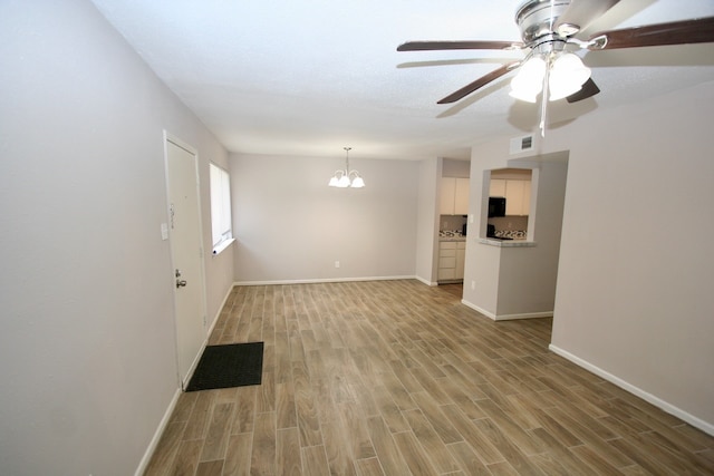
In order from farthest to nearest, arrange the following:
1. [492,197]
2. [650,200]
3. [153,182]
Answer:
1. [492,197]
2. [650,200]
3. [153,182]

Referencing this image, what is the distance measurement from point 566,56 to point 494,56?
0.79 metres

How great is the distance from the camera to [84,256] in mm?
1248

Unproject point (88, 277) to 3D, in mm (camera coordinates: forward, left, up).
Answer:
(1279, 1170, -170)

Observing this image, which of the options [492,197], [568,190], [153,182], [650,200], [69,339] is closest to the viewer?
[69,339]

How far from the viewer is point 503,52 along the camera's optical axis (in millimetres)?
1717

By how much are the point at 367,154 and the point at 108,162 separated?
4.39 meters

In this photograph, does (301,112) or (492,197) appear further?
(492,197)

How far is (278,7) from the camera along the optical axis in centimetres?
133

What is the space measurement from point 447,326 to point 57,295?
12.5 ft

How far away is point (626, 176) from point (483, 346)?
216cm

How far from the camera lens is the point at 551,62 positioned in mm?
1243

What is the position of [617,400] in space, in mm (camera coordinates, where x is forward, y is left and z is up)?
(2465, -2188, -1368)

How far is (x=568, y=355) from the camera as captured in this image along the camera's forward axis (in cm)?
313

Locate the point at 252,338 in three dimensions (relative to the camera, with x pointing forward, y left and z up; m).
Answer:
(3.49, 1.24, -1.19)

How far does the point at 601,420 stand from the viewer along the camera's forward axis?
2217 mm

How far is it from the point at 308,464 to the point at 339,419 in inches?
16.5

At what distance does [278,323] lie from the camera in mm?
3924

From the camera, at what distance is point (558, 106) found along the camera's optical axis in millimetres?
2674

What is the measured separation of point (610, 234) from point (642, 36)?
2.28 meters

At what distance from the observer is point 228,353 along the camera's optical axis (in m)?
3.11

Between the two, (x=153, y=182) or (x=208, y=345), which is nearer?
(x=153, y=182)
